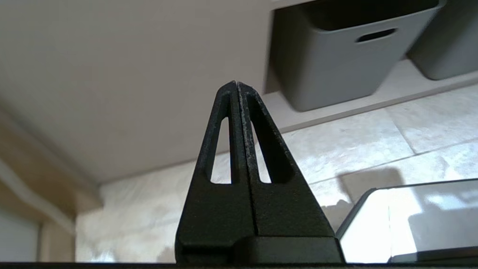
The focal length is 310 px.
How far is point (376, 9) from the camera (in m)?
0.685
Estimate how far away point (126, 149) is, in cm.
61.2
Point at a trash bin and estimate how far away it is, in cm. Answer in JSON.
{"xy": [345, 34], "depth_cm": 52.6}
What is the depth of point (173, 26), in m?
0.386
